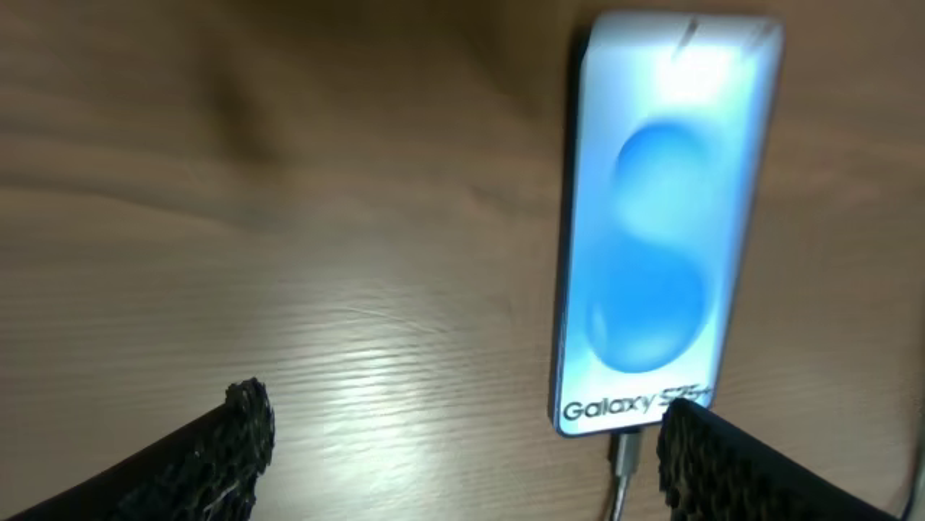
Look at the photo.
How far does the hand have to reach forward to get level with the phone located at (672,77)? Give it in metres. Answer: 0.091 m
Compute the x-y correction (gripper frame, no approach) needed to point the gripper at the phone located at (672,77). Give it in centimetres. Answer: right 6.7 cm; up 5.9 cm
